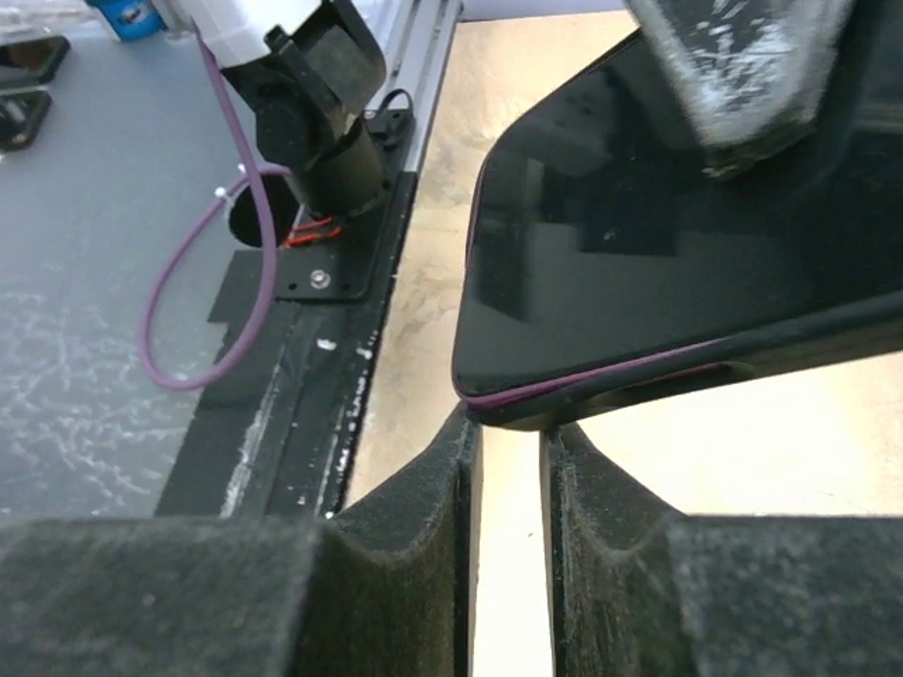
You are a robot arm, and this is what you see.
**How far does the black phone case @ 898,318 sit to either side of the jaws? Round it. Use a full sentence.**
Laterally, the black phone case @ 898,318 lies away from the gripper tips by 0.04 meters to the right.

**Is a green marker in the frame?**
No.

